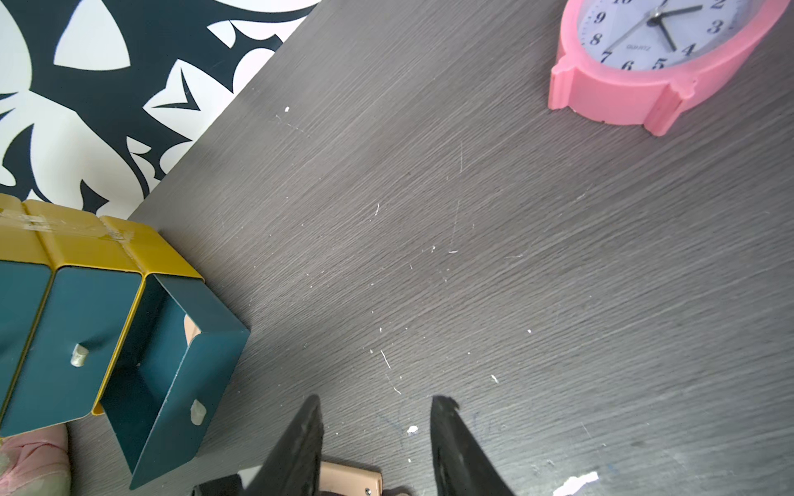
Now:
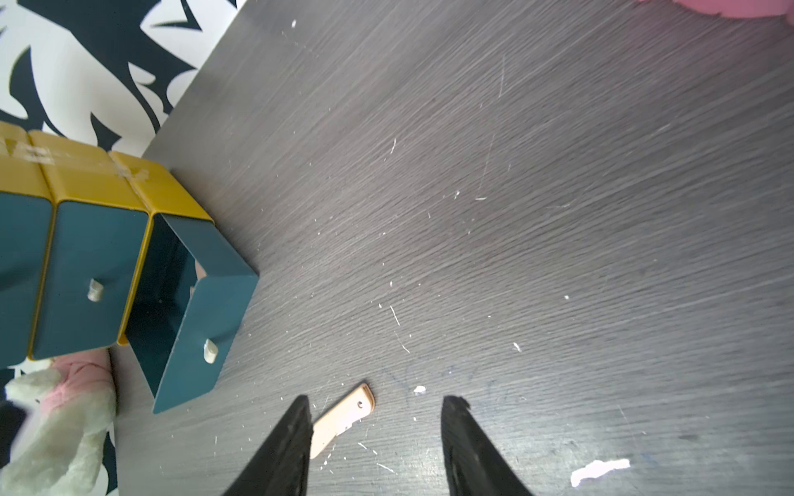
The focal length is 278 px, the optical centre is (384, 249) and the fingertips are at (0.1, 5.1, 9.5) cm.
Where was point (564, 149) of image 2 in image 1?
[513, 211]
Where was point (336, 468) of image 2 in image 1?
out of view
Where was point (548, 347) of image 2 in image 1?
[519, 376]
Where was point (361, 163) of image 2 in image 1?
[349, 224]
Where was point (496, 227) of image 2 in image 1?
[467, 275]
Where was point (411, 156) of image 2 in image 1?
[393, 217]
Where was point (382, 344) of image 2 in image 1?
[375, 389]
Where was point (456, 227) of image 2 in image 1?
[435, 276]
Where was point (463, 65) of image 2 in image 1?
[431, 147]
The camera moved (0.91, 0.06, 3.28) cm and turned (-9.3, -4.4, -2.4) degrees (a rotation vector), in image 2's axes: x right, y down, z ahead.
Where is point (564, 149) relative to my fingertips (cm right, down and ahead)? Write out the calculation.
In image 1: (513, 211)
Lens distortion: small, but non-square pixels can throw off triangulation
Depth ≈ 17.6 cm
Right of the camera ≈ 11.4 cm
Down from the camera ≈ -6.0 cm
Offset = (right, down, depth) − fingertips = (11.4, -6.0, 17.6) − (0.1, 5.1, 9.5) = (11.3, -11.1, 8.1) cm
Between the fingers? no
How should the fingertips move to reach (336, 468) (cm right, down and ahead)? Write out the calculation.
In image 1: out of view, so can't triangulate
Depth ≈ 27.0 cm
Right of the camera ≈ -4.6 cm
Down from the camera ≈ 19.8 cm
Offset = (right, down, depth) − fingertips = (-4.6, 19.8, 27.0) − (0.1, 5.1, 9.5) = (-4.7, 14.7, 17.5) cm
Between the fingers? no
